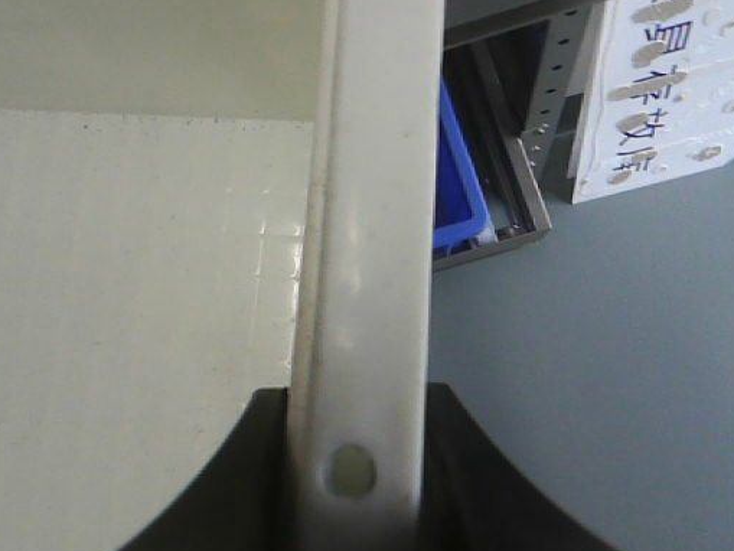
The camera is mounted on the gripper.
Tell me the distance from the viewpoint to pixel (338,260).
approx. 8.9 centimetres
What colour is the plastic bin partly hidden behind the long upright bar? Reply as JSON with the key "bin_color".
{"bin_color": "blue"}
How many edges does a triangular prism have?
A triangular prism has nine edges.
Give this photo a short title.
Pale bar in close-up
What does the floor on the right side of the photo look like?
It is a plain, smooth grey floor.
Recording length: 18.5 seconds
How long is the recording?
The recording is 18.5 seconds long.
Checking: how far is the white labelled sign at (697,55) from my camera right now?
approx. 79.6 centimetres
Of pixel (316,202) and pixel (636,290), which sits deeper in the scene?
pixel (636,290)
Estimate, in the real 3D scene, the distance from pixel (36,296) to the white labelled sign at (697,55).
approx. 75.0 centimetres
